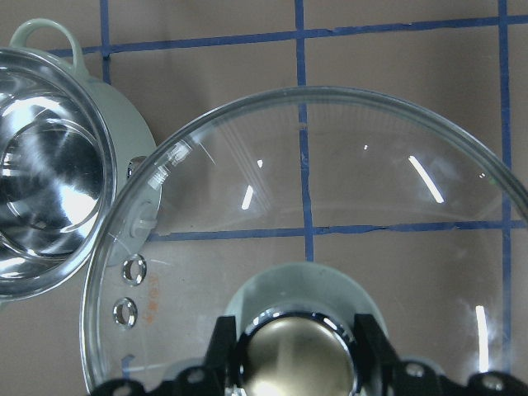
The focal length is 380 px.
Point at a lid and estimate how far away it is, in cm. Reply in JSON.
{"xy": [355, 181], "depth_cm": 44.7}
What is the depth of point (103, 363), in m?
0.207
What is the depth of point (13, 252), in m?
0.414
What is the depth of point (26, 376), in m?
0.505
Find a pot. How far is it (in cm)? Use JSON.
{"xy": [74, 138], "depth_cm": 43.7}
